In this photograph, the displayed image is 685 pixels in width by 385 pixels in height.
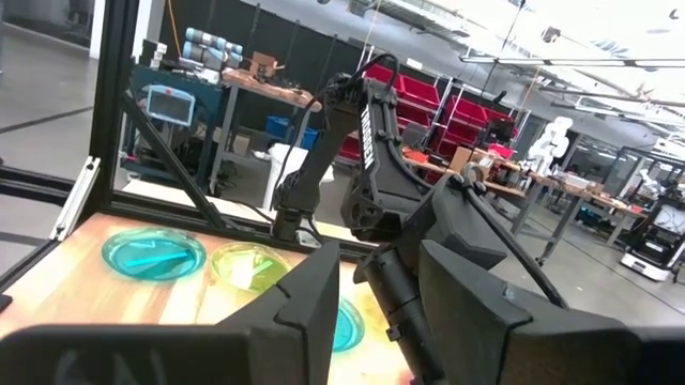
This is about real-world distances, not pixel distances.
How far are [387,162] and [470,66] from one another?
18.211 feet

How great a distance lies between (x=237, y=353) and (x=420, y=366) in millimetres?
272

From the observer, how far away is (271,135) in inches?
135.32

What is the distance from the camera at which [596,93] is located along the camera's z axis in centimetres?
503.2

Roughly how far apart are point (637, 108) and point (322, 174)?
20.598 feet

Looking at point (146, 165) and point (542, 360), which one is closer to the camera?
point (542, 360)

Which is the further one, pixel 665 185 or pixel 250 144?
pixel 665 185

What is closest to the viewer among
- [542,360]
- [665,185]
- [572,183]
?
[542,360]

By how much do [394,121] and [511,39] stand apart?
527.0 cm

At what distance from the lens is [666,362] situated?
36 mm

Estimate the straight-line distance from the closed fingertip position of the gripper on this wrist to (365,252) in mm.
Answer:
722

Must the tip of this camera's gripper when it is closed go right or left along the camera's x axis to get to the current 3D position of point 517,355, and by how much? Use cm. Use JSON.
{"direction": "right", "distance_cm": 1.8}

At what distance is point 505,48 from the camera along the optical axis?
191.55 inches

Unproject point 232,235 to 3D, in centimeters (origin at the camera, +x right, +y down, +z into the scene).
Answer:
(-22.6, 8.3, 70.4)

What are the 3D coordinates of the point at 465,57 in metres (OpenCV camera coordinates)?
(1.787, -2.035, 5.123)

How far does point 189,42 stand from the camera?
236.9 centimetres

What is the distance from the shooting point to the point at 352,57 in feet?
14.325

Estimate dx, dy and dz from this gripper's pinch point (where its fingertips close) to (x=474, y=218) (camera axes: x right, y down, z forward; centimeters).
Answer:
(8.9, 0.0, 15.5)

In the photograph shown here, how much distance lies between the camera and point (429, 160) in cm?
327.5

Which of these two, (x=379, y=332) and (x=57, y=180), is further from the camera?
(x=57, y=180)

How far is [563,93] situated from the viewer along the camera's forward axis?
522.6cm

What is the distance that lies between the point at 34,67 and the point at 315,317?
5.752 metres

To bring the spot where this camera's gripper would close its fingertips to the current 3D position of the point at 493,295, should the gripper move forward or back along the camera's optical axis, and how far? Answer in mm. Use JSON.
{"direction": "back", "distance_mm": 39}

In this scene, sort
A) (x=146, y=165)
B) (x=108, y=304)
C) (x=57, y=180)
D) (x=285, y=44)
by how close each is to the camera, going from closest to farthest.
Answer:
(x=108, y=304) < (x=57, y=180) < (x=146, y=165) < (x=285, y=44)

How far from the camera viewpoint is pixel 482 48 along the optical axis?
16.141 feet

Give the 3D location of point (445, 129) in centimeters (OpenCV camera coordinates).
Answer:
(130.9, -83.6, 448.2)

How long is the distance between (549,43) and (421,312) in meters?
5.510
